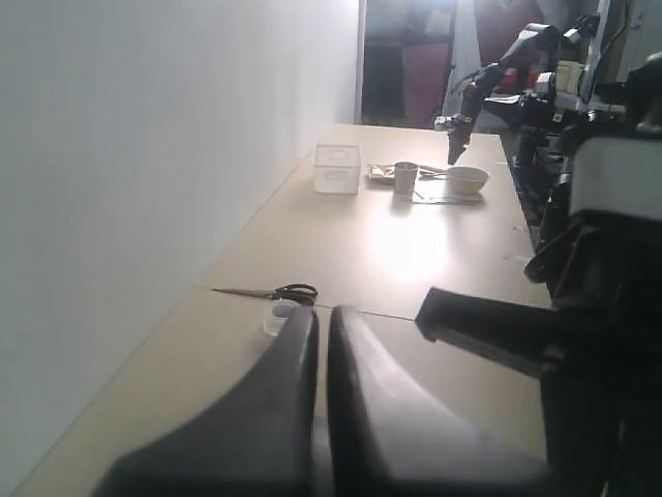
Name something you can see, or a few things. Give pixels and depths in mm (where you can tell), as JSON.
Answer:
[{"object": "bowl", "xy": [468, 181], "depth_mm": 1423}, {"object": "cup", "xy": [407, 176], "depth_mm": 1411}, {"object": "small tape roll", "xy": [274, 318], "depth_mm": 842}, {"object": "clear box", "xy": [337, 170]}]

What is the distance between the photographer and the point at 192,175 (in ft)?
2.964

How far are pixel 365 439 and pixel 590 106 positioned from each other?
117.4cm

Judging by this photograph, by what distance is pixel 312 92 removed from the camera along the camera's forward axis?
1648 millimetres

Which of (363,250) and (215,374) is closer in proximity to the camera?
(215,374)

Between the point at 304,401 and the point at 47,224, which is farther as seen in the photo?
the point at 47,224

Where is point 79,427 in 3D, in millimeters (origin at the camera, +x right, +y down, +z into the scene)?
(-326, 263, 670)

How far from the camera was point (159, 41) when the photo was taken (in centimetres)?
74.6

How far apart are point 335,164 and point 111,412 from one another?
0.890 metres

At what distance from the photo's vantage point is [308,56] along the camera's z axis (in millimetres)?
1534

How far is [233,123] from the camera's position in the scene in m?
1.044

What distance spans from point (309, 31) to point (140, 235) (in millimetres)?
980

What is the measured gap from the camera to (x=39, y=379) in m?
0.601

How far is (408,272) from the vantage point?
105.0cm

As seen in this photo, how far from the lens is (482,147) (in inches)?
70.68

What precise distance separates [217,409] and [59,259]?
614mm

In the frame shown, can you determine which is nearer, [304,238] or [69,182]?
[69,182]

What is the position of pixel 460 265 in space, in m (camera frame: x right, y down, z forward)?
(0.278, 0.085, 1.079)
